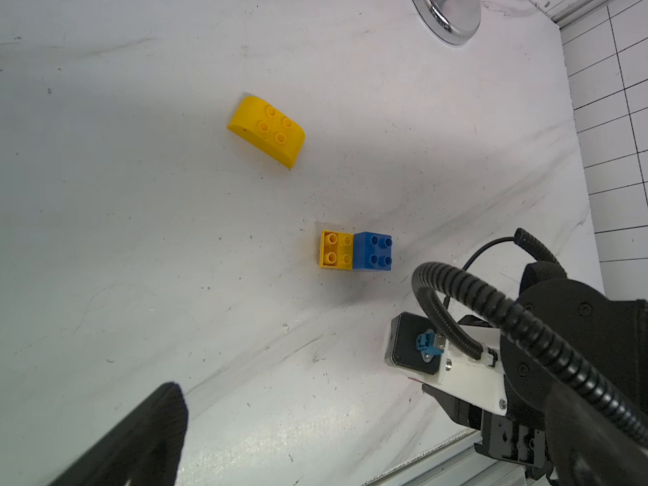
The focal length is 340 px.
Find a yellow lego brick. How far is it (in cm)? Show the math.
Location: (259, 122)
Endpoints: (258, 147), (281, 112)
Apparent span = √((281 − 258)² + (147 − 112)²) = 42 px
Physical span ≈ 3.5 cm
Distance = focal length × physical span ÷ apparent span = 340 × 3.5 ÷ 42 = 28.3 cm
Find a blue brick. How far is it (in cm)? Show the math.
Location: (370, 244)
Endpoints: (352, 250), (391, 251)
Apparent span = √((391 − 352)² + (251 − 250)²) = 39 px
Physical span ≈ 3.7 cm
Distance = focal length × physical span ÷ apparent span = 340 × 3.7 ÷ 39 = 32.3 cm
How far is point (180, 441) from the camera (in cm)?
9.0
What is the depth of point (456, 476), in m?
0.374
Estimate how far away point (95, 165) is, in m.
0.229
